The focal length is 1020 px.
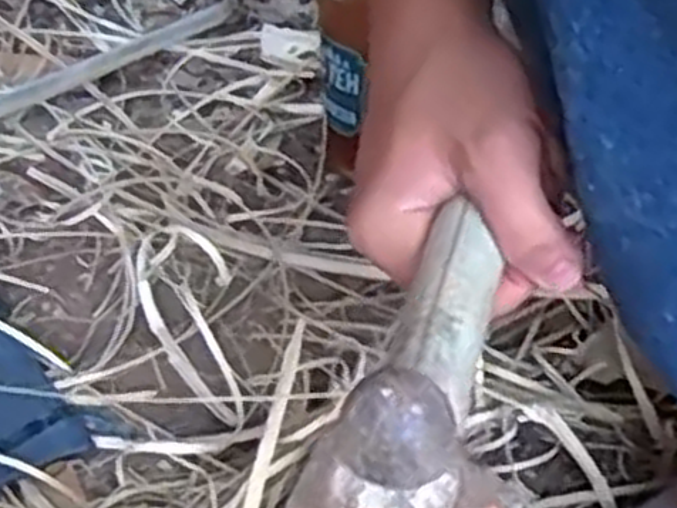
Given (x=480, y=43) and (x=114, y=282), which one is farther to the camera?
(x=114, y=282)

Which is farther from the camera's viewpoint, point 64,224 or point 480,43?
point 64,224

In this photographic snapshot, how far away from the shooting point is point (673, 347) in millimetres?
327

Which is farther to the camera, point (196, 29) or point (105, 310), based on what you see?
point (196, 29)

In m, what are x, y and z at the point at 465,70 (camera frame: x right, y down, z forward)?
(0.040, -0.059, 0.333)

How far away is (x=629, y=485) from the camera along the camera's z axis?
1.596 feet

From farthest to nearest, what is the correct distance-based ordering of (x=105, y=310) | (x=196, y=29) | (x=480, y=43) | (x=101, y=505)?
(x=196, y=29) → (x=105, y=310) → (x=101, y=505) → (x=480, y=43)

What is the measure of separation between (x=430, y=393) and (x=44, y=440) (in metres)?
0.28

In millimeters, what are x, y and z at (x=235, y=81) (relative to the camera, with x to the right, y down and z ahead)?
(-71, -118, 694)

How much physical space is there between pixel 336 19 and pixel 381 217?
264 mm

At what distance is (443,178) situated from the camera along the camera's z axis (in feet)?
1.10

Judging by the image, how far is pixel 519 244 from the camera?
32.4 cm

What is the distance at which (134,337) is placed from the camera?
53.3 centimetres

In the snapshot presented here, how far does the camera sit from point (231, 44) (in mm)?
727

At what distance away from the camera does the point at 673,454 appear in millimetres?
484

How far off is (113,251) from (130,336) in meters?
0.07

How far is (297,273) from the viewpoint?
1.877 ft

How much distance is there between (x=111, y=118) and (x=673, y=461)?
404mm

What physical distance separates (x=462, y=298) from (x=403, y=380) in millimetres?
69

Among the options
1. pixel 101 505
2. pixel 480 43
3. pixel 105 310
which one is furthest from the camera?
pixel 105 310

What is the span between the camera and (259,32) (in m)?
0.72

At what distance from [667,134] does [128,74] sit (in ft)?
1.59

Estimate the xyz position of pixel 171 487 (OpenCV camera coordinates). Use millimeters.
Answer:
(-77, 106, 470)
